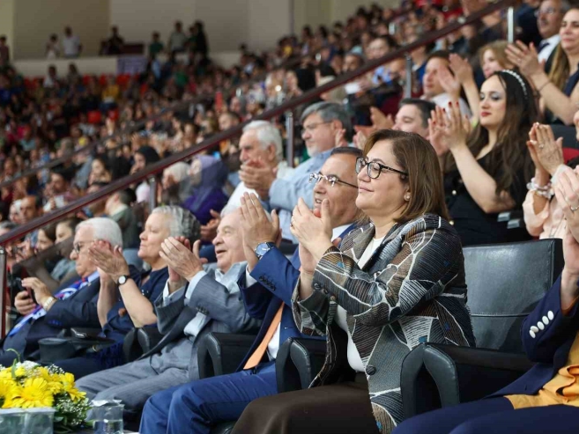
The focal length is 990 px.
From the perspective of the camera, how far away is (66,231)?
15.2 ft

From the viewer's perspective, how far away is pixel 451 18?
7.76 metres

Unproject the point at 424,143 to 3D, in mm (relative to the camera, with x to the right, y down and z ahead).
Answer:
(348, -189, 2573)

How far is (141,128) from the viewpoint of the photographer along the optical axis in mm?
8592

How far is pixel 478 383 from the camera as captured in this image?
2236mm

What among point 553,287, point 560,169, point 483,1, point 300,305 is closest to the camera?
point 553,287

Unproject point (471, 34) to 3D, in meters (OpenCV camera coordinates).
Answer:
(0.98, -0.98, 5.35)

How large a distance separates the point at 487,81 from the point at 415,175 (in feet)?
5.20

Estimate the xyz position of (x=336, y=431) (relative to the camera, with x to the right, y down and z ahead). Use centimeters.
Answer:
(11, 53, 244)

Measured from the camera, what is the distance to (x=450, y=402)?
2208 millimetres

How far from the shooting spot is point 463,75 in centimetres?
498

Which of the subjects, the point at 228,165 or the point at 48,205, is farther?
the point at 48,205

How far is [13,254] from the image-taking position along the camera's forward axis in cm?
453

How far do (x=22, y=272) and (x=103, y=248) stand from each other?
79 cm

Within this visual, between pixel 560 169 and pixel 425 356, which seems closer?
pixel 425 356

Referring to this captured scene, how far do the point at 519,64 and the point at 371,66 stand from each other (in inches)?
41.2

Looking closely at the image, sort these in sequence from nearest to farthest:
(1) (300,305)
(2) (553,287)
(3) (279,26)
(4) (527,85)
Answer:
(2) (553,287) → (1) (300,305) → (4) (527,85) → (3) (279,26)

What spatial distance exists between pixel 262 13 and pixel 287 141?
1032 cm

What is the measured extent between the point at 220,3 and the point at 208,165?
445 inches

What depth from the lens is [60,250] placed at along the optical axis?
177 inches

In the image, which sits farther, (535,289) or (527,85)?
(527,85)

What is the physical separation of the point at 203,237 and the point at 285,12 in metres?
10.8

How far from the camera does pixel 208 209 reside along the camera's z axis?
4.57 m
